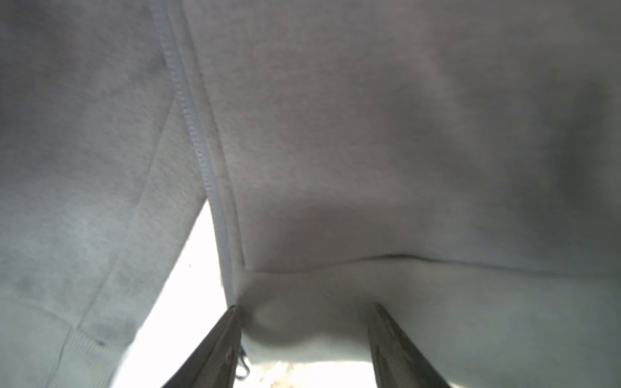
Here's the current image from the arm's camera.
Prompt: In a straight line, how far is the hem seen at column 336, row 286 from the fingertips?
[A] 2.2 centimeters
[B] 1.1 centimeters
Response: A

